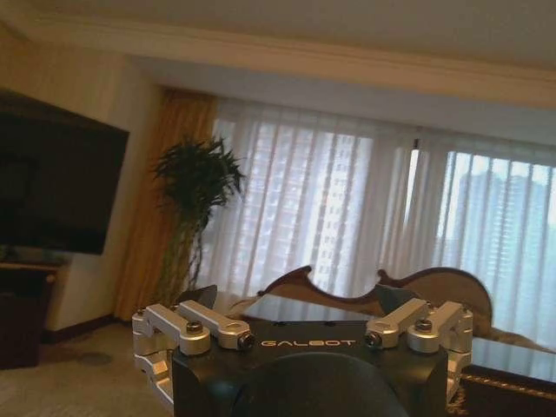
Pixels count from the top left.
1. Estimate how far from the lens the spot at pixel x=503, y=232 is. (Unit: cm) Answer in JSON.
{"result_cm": 307}
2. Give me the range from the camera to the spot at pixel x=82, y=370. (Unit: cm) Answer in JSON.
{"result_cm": 216}
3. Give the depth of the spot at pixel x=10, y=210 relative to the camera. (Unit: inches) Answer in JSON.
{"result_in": 80}
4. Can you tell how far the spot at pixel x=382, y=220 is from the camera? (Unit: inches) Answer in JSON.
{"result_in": 125}
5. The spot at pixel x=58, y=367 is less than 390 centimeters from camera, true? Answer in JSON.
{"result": true}
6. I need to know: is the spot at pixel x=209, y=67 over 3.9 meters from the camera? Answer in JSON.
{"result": false}
